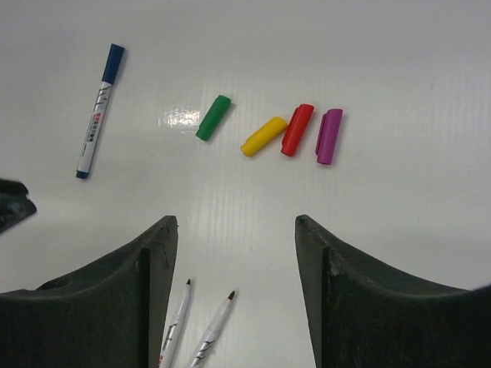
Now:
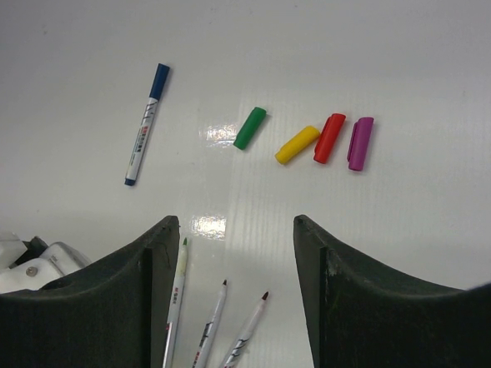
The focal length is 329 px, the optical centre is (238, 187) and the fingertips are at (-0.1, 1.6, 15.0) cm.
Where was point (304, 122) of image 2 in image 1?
[270, 112]
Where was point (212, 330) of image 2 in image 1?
[176, 332]
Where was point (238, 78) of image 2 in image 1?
[201, 63]
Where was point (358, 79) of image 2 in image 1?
[327, 68]
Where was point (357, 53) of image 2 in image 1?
[325, 40]
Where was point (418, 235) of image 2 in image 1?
[386, 228]
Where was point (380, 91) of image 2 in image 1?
[349, 81]
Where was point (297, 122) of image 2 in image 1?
[263, 112]
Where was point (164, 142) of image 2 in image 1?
[120, 131]
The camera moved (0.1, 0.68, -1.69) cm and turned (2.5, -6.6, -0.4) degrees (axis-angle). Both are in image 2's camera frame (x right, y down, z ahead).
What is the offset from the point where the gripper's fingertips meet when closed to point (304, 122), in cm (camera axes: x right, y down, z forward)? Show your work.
In image 1: (270, 112)
Lens distortion: small
With the camera's turn undone = (270, 112) rotated by (-2.5, 6.6, 0.4) degrees = (309, 126)
Shift in x = 309 − 304 = 5 px, too small to triangulate
Estimated depth ≈ 28.5 cm
Right of the camera = (x − centre x) × depth ÷ focal length = (304 − 238) × 28.5 ÷ 329 = 5.7 cm
Down from the camera = (y − centre y) × depth ÷ focal length = (122 − 187) × 28.5 ÷ 329 = -5.6 cm
Offset = (right, down, depth) − fingertips = (5.7, -5.6, 28.5) − (-0.1, 1.6, 15.0) = (5.8, -7.2, 13.5) cm
Is that point where the fingertips would close? no
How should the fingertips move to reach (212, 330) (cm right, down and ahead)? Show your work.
In image 1: (176, 332)
Lens distortion: small
With the camera's turn undone = (176, 332) rotated by (-2.5, 6.6, 0.4) degrees = (213, 347)
Shift in y = 347 − 330 = 17 px
Pixels from centre = 347 − 187 = 160 px
Depth = (focal length × move down − pixels from centre × move ahead) ÷ shift = (329 × 0.68 − 160 × (-1.69)) ÷ 17 = (223.72 − (-270.4)) ÷ 17 = 494.12 ÷ 17 = 29.1 cm
Right of the camera = (x − centre x) × depth ÷ focal length = (212 − 238) × 29.1 ÷ 329 = -2.3 cm
Down from the camera = (y − centre y) × depth ÷ focal length = (330 − 187) × 29.1 ÷ 329 = 12.6 cm
Offset = (right, down, depth) − fingertips = (-2.3, 12.6, 29.1) − (-0.1, 1.6, 15.0) = (-2.2, 11.0, 14.1) cm
Is that point where the fingertips would close? no
